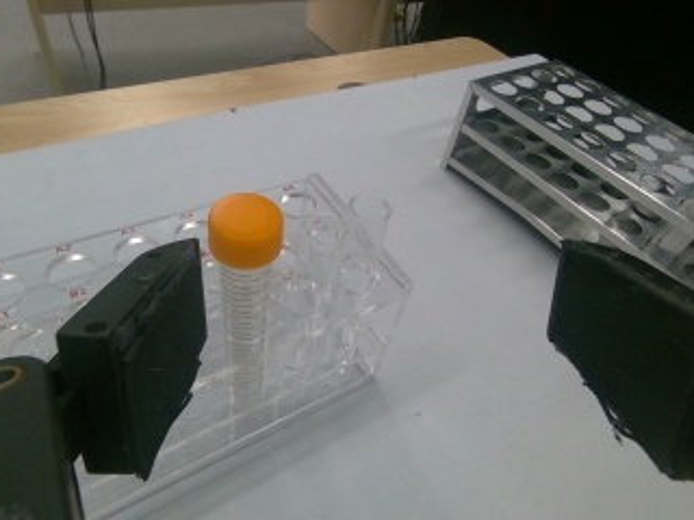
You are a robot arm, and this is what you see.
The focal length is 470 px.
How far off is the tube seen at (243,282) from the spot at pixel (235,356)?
3 cm
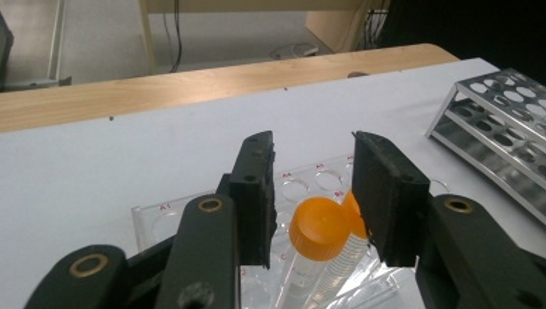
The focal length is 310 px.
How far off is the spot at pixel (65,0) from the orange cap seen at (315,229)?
273 cm
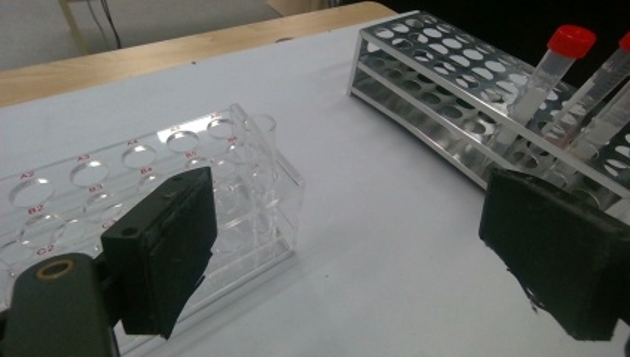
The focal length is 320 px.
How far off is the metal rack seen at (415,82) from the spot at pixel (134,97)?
27 cm
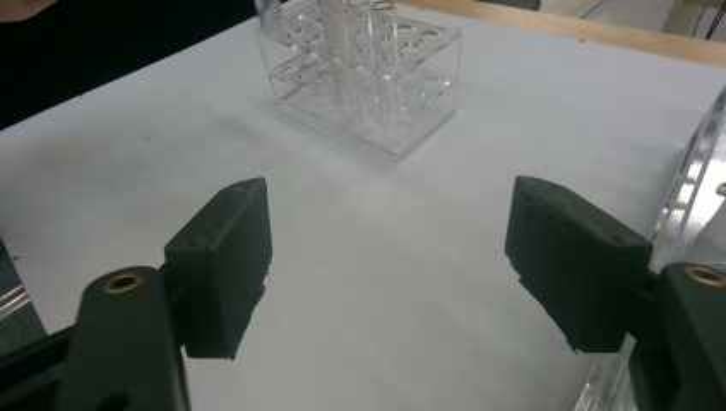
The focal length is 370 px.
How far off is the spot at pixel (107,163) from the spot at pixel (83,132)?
7 cm
